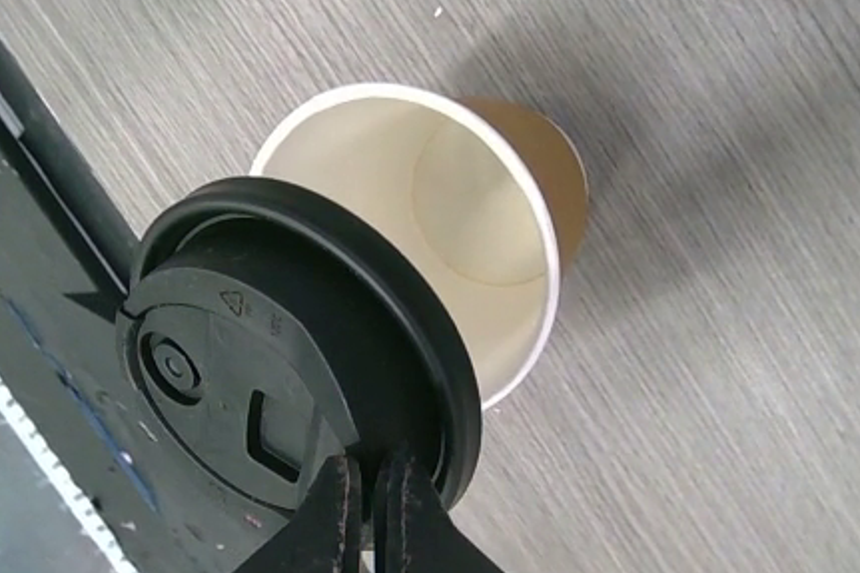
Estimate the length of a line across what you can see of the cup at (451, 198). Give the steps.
True span ≈ 7.2 cm
Opposite edges: (341, 86), (557, 304)
Span in pixels = √((557 − 341)² + (304 − 86)²) = 307 px
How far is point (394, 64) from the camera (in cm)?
27.0
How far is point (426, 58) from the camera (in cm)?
26.4
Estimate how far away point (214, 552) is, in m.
0.417
